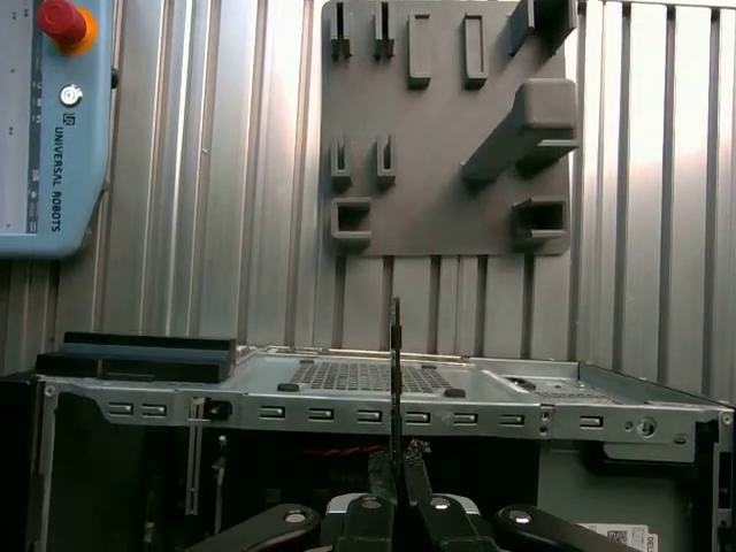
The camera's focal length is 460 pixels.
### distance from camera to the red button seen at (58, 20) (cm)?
32.2

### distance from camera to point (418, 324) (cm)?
38.1

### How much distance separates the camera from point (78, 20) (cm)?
32.8

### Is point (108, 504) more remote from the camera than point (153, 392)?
Yes

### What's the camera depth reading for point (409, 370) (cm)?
29.5

